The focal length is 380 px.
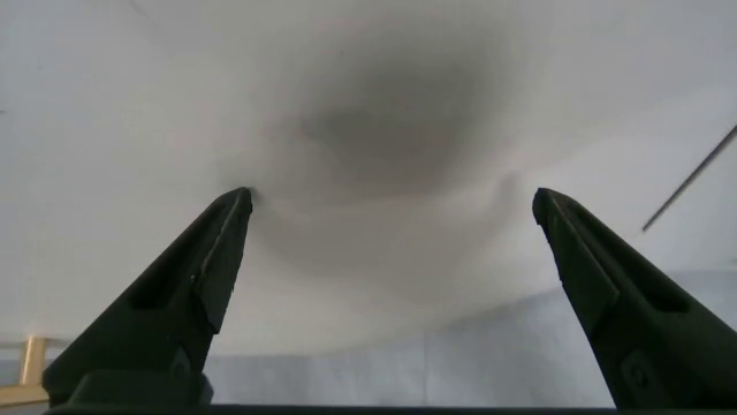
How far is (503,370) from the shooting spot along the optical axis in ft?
2.044

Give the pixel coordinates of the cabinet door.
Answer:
(369, 92)

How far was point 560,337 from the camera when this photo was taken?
0.604 metres

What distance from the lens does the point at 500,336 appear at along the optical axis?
63.8 cm

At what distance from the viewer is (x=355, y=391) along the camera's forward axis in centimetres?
70.9

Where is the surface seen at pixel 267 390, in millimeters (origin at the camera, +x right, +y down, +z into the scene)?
(-208, 385, 787)

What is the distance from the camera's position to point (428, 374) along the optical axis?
2.188 feet

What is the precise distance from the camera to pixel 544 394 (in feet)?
1.942

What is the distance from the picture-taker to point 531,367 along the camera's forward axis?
60.9 cm

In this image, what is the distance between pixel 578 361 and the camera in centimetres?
58.6
